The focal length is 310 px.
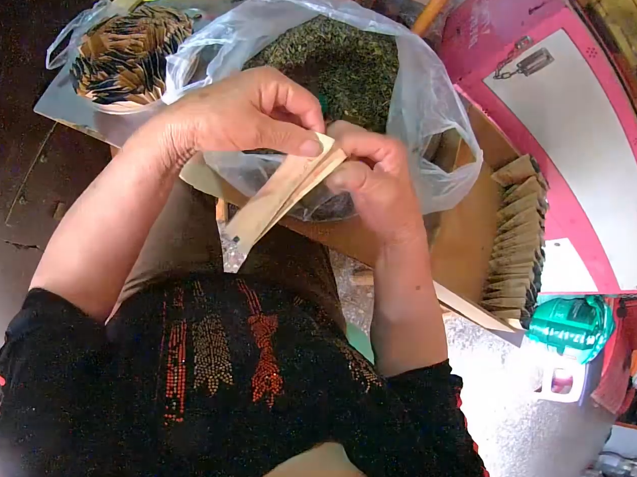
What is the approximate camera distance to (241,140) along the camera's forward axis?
19.6 centimetres

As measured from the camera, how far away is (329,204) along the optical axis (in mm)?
396

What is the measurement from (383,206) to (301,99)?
0.343 feet

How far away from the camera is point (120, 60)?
0.862ft

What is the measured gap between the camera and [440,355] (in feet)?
1.06

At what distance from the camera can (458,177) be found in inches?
13.38

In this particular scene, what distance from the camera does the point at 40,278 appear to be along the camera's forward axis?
172mm

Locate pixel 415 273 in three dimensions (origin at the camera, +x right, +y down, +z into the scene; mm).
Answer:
(95, 33, 290)

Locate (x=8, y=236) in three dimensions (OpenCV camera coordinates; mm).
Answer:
(-545, -13, 342)

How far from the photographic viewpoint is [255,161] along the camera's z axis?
335mm

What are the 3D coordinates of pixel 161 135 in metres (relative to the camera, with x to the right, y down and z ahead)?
(-0.104, -0.072, 0.182)

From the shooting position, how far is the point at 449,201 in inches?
14.18

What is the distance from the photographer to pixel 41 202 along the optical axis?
403 millimetres
